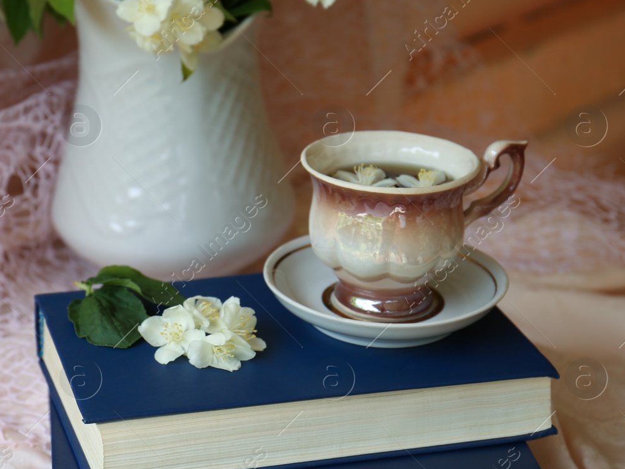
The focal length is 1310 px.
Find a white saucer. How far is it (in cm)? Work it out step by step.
Location: (316, 276)
Opposite edges: (272, 291), (495, 304)
Size in the image = √((495 - 272)² + (304 - 291)²) = 223 px
Real size ≈ 10.4 cm
Depth = focal length · real size / size in the image = 1310 · 10.4 / 223 = 61.1 cm
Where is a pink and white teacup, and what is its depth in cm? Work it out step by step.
Location: (397, 218)
Opposite edges: (330, 296), (524, 141)
Size in the image = √((524 - 330)² + (296 - 141)²) = 248 px
Real size ≈ 11.0 cm
Depth = focal length · real size / size in the image = 1310 · 11.0 / 248 = 58.1 cm
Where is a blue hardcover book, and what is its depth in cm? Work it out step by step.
Location: (286, 395)
Opposite edges: (55, 400), (549, 387)
Size in the image = √((549 - 55)² + (400 - 387)²) = 494 px
Real size ≈ 21.2 cm
Depth = focal length · real size / size in the image = 1310 · 21.2 / 494 = 56.2 cm
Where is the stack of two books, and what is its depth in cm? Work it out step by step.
Location: (294, 448)
Opposite edges: (55, 448), (553, 428)
Size in the image = √((553 - 55)² + (448 - 428)²) = 498 px
Real size ≈ 21.3 cm
Depth = focal length · real size / size in the image = 1310 · 21.3 / 498 = 56.0 cm
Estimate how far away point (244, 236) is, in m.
0.728
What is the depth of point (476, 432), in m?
0.573
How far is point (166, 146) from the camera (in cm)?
70.7
